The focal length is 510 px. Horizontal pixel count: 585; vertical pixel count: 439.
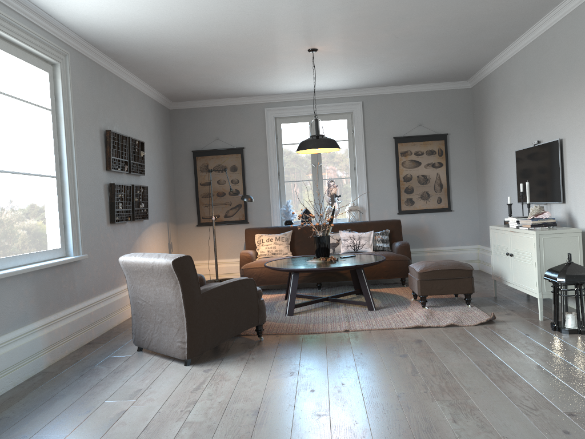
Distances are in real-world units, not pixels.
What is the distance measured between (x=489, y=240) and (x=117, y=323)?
4927mm

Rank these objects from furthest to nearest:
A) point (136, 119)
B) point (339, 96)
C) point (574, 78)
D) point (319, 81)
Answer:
point (339, 96) → point (319, 81) → point (136, 119) → point (574, 78)

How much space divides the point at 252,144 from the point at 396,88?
2260 mm

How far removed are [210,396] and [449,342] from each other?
1.85 meters

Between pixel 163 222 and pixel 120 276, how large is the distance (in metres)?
1.70

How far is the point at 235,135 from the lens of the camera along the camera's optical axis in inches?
298

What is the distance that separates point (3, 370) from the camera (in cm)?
330

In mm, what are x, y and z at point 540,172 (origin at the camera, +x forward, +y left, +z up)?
(5179, -2538, 448)

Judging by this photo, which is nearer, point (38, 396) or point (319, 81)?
point (38, 396)

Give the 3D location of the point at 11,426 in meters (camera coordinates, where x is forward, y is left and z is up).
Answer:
(2.73, 1.52, -1.13)

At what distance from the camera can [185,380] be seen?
3.30 m

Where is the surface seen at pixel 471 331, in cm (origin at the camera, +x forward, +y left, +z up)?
(406, -144, -93)

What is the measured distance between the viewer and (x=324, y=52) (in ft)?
18.1

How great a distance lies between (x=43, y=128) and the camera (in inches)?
171

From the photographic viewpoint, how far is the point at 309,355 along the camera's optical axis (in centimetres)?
368

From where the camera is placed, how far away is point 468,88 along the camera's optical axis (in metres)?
7.38

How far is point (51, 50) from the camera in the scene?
418cm

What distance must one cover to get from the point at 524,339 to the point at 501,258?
147 centimetres

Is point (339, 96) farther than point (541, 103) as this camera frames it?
Yes

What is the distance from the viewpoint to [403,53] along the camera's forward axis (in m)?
5.73

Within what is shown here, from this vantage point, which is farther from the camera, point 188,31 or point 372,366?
point 188,31

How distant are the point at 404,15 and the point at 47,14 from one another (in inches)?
119

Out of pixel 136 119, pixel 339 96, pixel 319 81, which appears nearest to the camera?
pixel 136 119
